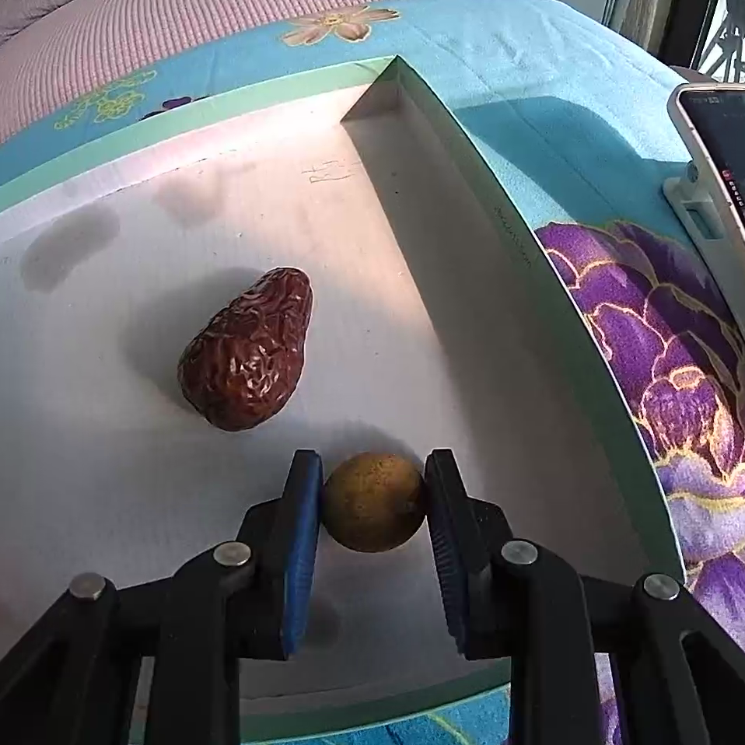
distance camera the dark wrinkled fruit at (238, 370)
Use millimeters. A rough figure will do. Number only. 122
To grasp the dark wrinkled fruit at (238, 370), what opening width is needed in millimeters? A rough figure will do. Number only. 31
